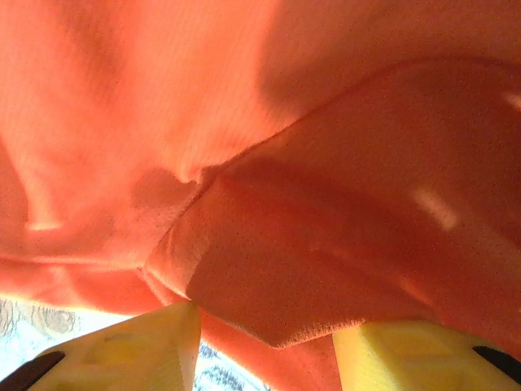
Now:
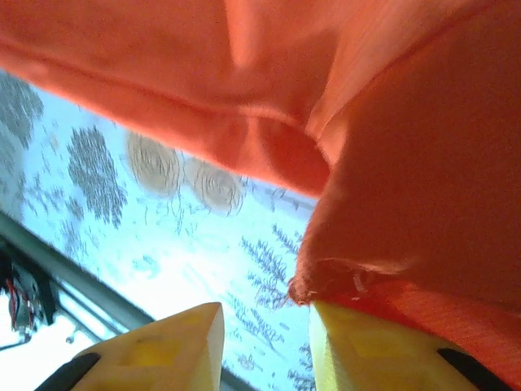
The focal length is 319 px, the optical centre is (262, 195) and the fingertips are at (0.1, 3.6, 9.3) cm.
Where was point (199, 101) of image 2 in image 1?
[9, 255]
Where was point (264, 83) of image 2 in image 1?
[70, 237]
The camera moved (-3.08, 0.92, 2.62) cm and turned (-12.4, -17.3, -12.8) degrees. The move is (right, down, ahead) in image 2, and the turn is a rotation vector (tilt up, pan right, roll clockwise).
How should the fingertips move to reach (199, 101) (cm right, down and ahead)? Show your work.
Match in image 1: (9, 255)
Lens distortion: small
With the camera's turn undone = (9, 255) rotated by (12.4, 17.3, 12.8) degrees = (140, 143)
Parallax in x = 140 - 199 = -59 px
Pixels from centre = 140 - 262 = -122 px
Depth = (focal length · move right - pixels from centre · move ahead) / parallax = (319 · (-3.08) - (-122) · 2.62) / (-59) = (-982.52 - (-319.64)) / (-59) = -662.88 / (-59) = 11.2 cm
Right of the camera = (x - centre x) · depth / focal length = (199 - 262) · 11.2 / 319 = -2.2 cm
Down from the camera = (y - centre y) · depth / focal length = (101 - 195) · 11.2 / 319 = -3.3 cm
From the fingertips = (right, down, depth) - fingertips = (-2.2, -3.3, 11.2) - (0.1, 3.6, 9.3) = (-2.3, -6.9, 1.9) cm
Would closing now pinch that exact spot? no
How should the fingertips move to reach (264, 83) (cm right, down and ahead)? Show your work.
Match in image 1: (70, 237)
Lens distortion: small
With the camera's turn undone = (70, 237) rotated by (12.4, 17.3, 12.8) degrees = (186, 138)
Parallax in x = 186 - 264 = -78 px
Pixels from centre = 186 - 262 = -76 px
Depth = (focal length · move right - pixels from centre · move ahead) / parallax = (319 · (-3.08) - (-76) · 2.62) / (-78) = (-982.52 - (-199.12)) / (-78) = -783.4 / (-78) = 10.0 cm
Right of the camera = (x - centre x) · depth / focal length = (264 - 262) · 10.0 / 319 = 0.1 cm
Down from the camera = (y - centre y) · depth / focal length = (83 - 195) · 10.0 / 319 = -3.5 cm
From the fingertips = (right, down, depth) - fingertips = (0.1, -3.5, 10.0) - (0.1, 3.6, 9.3) = (0.0, -7.1, 0.7) cm
Would closing now pinch that exact spot? no
